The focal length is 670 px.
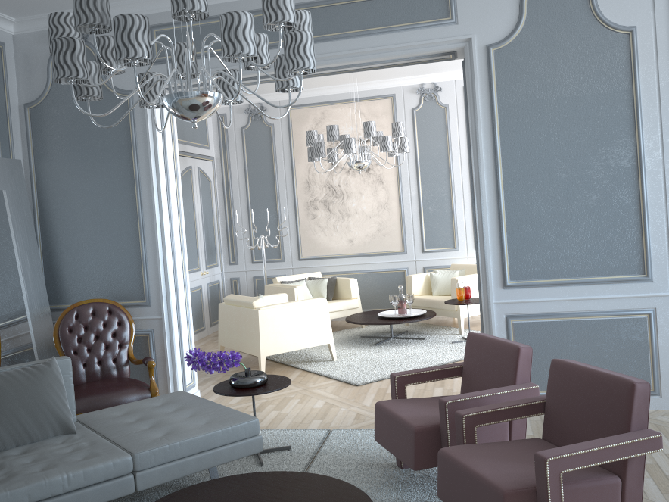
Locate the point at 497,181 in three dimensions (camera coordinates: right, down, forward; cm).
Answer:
(96, -41, 398)

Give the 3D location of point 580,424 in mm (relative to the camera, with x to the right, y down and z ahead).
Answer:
(890, 625, 2459)

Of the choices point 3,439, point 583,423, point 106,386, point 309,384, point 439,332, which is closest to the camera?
point 583,423

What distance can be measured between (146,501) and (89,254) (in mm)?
2005

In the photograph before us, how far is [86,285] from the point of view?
4565 millimetres

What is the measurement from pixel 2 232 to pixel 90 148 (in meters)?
0.78

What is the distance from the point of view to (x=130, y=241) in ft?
14.7

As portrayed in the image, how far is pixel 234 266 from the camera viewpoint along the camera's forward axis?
8188 mm

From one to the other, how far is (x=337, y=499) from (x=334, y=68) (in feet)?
8.92

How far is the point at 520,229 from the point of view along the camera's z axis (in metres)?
3.98

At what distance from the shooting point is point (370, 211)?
7815 millimetres

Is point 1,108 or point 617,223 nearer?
point 617,223

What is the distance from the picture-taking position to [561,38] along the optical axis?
12.7 feet

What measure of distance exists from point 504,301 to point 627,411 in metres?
1.77

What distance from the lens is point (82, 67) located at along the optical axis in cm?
228

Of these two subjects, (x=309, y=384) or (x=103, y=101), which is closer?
(x=103, y=101)

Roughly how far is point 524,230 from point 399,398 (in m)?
1.37

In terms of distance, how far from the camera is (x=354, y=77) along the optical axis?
7.35m

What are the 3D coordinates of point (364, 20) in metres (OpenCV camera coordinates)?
(0.18, -1.41, 4.07)

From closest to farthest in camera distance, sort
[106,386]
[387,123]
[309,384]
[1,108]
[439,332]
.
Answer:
[106,386]
[1,108]
[309,384]
[439,332]
[387,123]

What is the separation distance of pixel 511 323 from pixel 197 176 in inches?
181

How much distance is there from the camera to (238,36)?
212 centimetres
